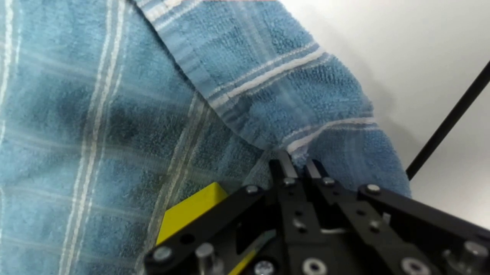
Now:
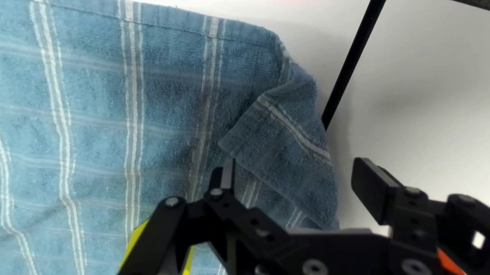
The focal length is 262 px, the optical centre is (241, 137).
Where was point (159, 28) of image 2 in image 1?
out of view
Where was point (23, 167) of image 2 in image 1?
[37, 74]
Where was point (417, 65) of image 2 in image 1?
out of view
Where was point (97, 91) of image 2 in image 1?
out of view
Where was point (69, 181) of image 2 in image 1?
[103, 110]
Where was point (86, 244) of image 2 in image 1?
[89, 224]
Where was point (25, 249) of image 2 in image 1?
out of view
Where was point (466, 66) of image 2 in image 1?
out of view
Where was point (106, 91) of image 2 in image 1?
out of view
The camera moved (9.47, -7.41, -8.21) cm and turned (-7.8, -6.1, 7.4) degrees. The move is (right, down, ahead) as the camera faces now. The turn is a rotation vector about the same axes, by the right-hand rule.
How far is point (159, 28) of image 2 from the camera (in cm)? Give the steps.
Match in image 1: out of view, so can't triangulate
Estimated depth: about 19.1 cm
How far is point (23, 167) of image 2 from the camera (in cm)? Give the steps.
Match in image 1: (37, 74)
Lens distortion: small
With the camera's turn undone = (37, 74) rotated by (7.8, 6.1, -7.4) degrees = (64, 66)
Parallax in y = 66 - 167 = -101 px
Pixels from centre = 66 - 137 = -71 px
Depth = (focal length * move down - pixels from centre * move ahead) / parallax = (262 * (-7.41) - (-71) * (-8.21)) / (-101) = (-1941.42 - 582.91) / (-101) = -2524.33 / (-101) = 25.0 cm
